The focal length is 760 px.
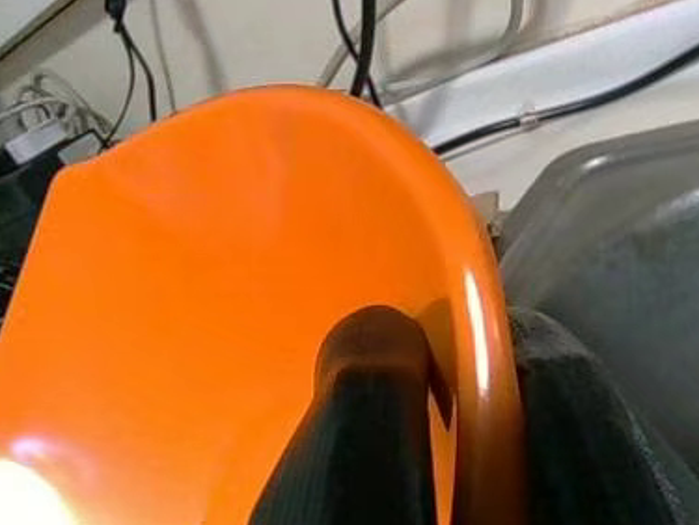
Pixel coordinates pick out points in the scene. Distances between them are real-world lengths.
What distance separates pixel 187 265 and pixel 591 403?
121 millimetres

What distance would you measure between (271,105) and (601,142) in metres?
0.258

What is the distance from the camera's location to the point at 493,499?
66 millimetres

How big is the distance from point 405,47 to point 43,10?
0.346 meters

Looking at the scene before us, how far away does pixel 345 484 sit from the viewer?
2.43 inches

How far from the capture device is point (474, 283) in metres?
0.079

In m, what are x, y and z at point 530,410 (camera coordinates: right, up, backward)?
(0.017, -0.014, -0.070)

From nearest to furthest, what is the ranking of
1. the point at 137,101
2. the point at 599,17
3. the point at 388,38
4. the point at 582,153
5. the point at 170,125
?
1. the point at 170,125
2. the point at 582,153
3. the point at 599,17
4. the point at 388,38
5. the point at 137,101

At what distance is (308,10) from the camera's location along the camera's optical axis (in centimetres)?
48.2

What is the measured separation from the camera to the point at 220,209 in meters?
0.156

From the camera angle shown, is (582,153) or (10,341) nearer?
(10,341)

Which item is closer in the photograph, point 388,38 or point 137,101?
point 388,38

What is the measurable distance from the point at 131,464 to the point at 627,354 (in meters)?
0.192

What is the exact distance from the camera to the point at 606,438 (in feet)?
0.213

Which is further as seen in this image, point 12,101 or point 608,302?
point 12,101

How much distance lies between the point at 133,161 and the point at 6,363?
0.069m

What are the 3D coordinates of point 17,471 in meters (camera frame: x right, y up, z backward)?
(-0.085, -0.054, -0.194)

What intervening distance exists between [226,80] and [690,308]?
0.400m

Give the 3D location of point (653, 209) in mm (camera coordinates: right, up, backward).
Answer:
(119, 21, -286)

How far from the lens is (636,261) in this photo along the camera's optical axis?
0.284 metres

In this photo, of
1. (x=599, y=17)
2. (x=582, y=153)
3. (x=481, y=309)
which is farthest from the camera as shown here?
(x=599, y=17)

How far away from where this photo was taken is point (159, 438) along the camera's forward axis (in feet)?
0.615

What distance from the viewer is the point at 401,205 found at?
0.324 feet
